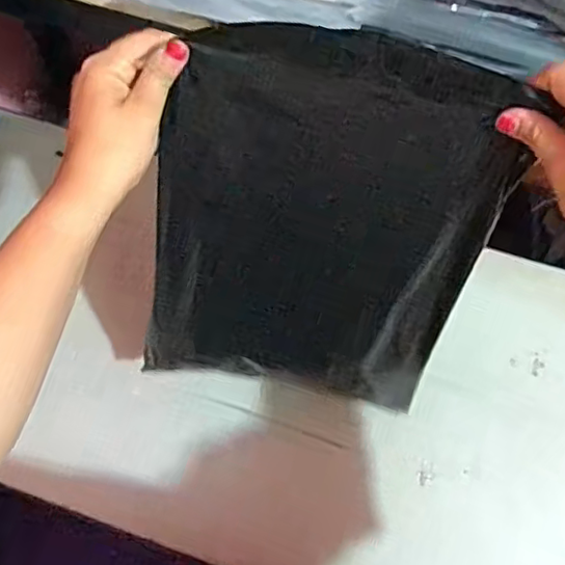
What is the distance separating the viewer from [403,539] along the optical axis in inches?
26.00

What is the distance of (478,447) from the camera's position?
2.313 ft

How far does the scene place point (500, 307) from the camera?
735 millimetres

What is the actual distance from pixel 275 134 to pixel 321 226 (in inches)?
3.50

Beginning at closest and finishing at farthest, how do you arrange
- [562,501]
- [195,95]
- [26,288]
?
[26,288], [195,95], [562,501]

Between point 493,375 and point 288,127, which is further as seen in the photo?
point 493,375

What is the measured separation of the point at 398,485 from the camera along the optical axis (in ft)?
2.229

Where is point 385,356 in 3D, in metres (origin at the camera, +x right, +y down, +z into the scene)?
(0.092, 0.066, 0.564)

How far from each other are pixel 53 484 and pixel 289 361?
0.231 metres

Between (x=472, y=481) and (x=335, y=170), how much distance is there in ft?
1.326

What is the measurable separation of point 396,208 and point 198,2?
0.371m

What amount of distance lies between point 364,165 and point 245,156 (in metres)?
0.089

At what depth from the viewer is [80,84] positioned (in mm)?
387

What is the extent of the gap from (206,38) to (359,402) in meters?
0.390

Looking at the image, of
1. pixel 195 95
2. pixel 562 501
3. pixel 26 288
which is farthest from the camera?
pixel 562 501

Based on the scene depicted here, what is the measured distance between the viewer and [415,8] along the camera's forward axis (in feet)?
2.105

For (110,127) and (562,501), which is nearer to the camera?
(110,127)

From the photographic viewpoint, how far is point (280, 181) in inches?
19.28

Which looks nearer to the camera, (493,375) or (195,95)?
(195,95)

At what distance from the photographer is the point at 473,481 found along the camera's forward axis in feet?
2.266

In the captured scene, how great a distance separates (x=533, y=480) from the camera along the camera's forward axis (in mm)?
685

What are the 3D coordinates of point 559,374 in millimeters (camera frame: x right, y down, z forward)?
(310, 103, 713)

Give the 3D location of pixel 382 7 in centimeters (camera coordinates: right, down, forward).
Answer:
(10.4, -28.5, 64.6)
